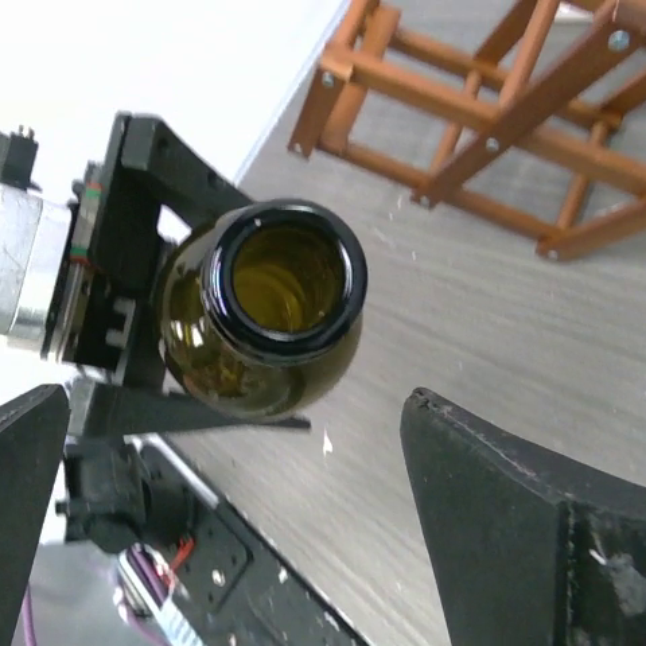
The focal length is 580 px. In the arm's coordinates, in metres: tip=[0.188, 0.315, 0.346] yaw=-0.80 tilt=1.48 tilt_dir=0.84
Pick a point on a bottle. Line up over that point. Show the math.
Bottle: pixel (261, 290)
Where the gripper would land: (560, 578)
Offset right in the image ≈ 0.014 m, ignoring height (the point only appears left of the landing spot because of the viewpoint)
Offset up in the image ≈ 0.027 m
Image right, in the arm's axes = (cos(yaw), sin(yaw)) = (cos(-0.80), sin(-0.80)) = (0.697, -0.717)
Image up, in the arm's axes = (-sin(yaw), cos(yaw)) = (0.717, 0.697)
Move = offset right × image right + offset up × image up = 0.014 × (0.697, -0.717) + 0.027 × (0.717, 0.697) = (0.029, 0.009) m
Goal = tip + move = (0.188, 0.315) + (0.029, 0.009) = (0.217, 0.324) m
Length of the move = √(0.029² + 0.009²) = 0.030 m
Lined up already (within 0.02 m)? 0.030 ≥ 0.02, so no
